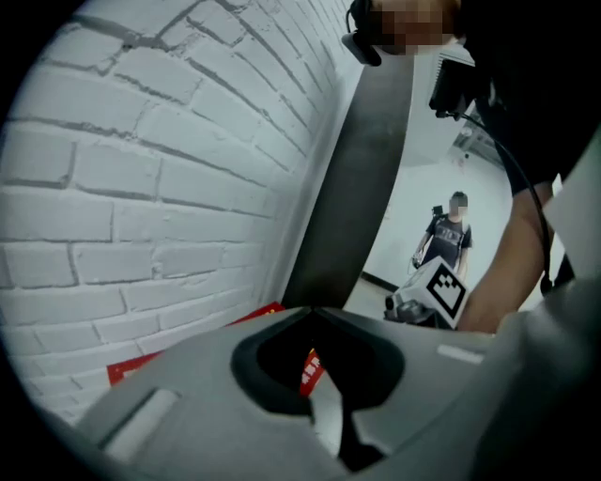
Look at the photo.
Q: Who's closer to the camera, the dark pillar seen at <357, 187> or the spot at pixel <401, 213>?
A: dark pillar seen at <357, 187>
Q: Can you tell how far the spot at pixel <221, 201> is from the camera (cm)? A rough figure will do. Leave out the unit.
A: 22
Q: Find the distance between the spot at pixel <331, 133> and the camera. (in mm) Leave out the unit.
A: 375
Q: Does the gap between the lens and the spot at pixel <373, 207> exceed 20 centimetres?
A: Yes.
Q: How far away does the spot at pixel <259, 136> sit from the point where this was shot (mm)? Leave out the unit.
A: 225
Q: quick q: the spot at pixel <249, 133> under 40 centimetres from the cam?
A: Yes.
